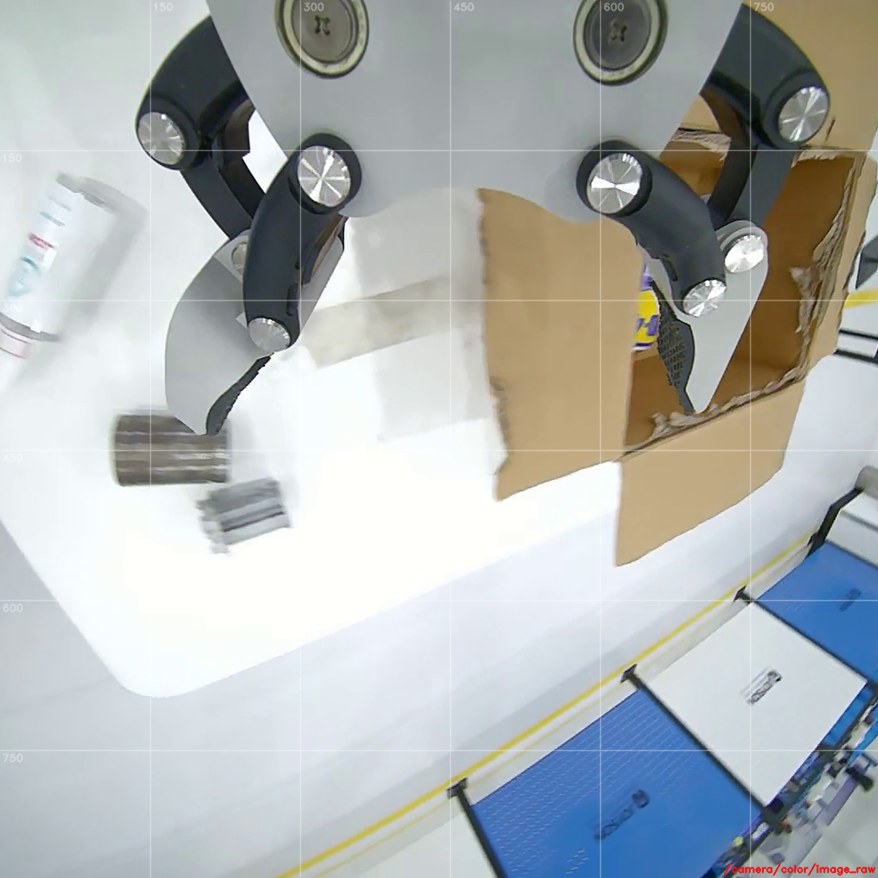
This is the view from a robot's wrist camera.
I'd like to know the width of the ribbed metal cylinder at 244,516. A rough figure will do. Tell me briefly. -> About 7 cm, judging by the image.
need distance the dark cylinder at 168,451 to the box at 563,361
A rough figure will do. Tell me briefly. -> Approximately 28 cm.
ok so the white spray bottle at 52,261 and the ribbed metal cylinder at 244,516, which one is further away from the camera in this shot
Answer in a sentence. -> It would be the ribbed metal cylinder.
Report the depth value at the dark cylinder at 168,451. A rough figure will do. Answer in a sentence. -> The dark cylinder at 168,451 sits about 27 cm away.
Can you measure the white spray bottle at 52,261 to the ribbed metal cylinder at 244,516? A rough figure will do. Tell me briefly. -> About 21 cm, straight-line.
